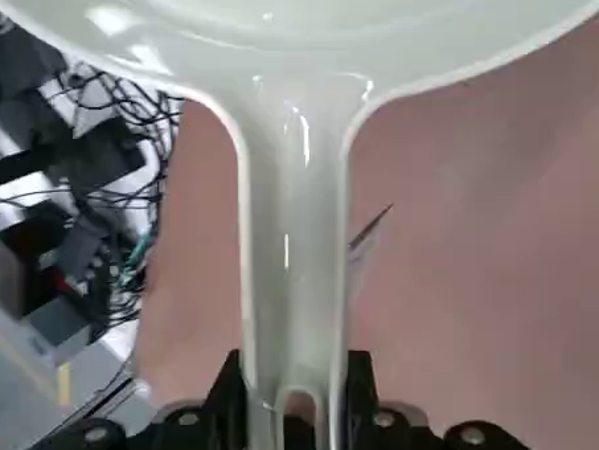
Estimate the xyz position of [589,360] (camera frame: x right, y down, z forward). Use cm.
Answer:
(28.4, 13.3, 48.9)

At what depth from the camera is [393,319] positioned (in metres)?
0.62

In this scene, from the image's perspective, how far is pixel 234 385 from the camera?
0.13m

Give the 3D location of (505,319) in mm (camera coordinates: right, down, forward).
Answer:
(215, 99, 524)

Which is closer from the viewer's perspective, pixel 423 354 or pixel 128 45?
pixel 128 45

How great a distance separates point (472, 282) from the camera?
1.730 feet

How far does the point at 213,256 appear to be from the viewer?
76.7cm

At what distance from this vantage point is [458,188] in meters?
0.49

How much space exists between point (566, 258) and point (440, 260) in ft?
0.41

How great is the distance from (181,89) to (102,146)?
2.214 feet

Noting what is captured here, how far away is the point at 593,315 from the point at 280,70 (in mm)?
439

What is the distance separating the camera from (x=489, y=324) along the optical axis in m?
0.54

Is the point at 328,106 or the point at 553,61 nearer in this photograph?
the point at 328,106

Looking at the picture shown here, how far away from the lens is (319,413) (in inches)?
5.70

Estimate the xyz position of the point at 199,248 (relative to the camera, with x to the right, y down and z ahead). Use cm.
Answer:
(-14.9, 3.4, 77.8)

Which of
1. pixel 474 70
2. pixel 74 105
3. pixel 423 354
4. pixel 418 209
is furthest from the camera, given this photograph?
pixel 74 105

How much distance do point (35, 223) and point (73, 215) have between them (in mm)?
71

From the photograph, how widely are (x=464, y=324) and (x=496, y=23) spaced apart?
469mm

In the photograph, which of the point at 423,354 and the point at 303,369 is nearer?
the point at 303,369

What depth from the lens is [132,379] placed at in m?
1.14

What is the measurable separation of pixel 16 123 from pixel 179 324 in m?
0.43

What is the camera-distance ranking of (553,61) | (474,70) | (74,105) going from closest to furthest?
(474,70) → (553,61) → (74,105)

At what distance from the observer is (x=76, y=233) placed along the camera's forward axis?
33.57 inches
